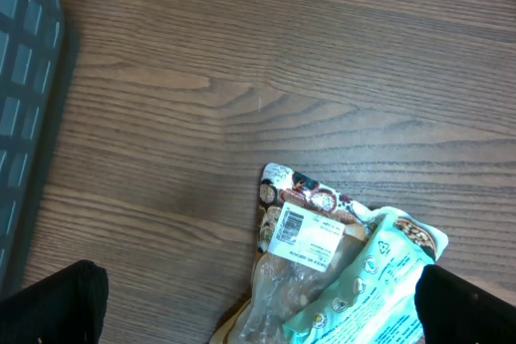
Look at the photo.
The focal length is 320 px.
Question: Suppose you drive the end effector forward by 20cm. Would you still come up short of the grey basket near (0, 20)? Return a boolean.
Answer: false

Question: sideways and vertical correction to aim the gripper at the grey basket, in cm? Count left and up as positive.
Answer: [+15.2, +6.6]

